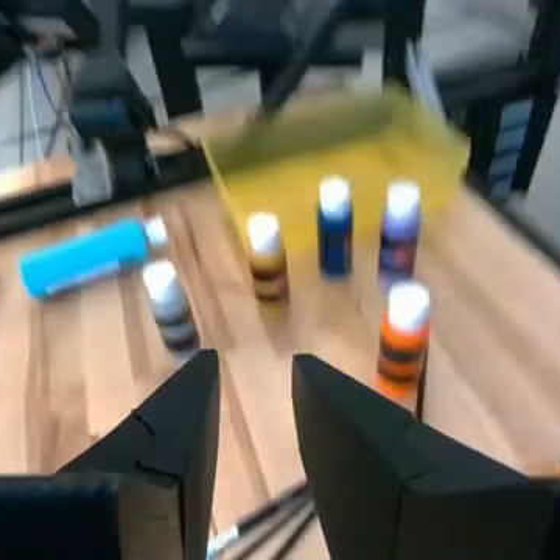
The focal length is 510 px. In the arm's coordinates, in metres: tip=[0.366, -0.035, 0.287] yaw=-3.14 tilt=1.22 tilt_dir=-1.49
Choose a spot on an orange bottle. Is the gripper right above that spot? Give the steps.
Orange bottle: pixel (403, 336)
Spot straight below the gripper: below the picture
Error right in the picture ≈ 0.089 m
Error up in the picture ≈ 0.176 m
Picture right, in the arm's axes = (cos(yaw), sin(yaw)) = (cos(-3.14), sin(-3.14)) = (-1.000, -0.002)
Picture up, in the arm's axes = (-sin(yaw), cos(yaw)) = (0.002, -1.000)
Move = error right × picture right + error up × picture up = 0.089 × (-1.000, -0.002) + 0.176 × (0.002, -1.000) = (-0.089, -0.176) m
New position = tip + move = (0.366, -0.035) + (-0.089, -0.176) = (0.277, -0.211) m
Length of the move = √((-0.089)² + (-0.176)²) = 0.197 m
Lined up (within 0.02 m)? 0.197 ≥ 0.02, so no
